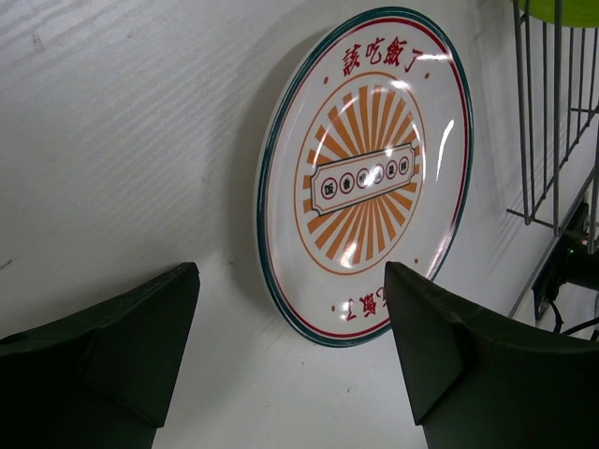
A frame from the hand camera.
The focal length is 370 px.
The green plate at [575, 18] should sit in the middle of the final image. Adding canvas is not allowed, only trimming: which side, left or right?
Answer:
Left.
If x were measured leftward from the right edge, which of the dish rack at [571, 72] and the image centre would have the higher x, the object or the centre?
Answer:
The centre.
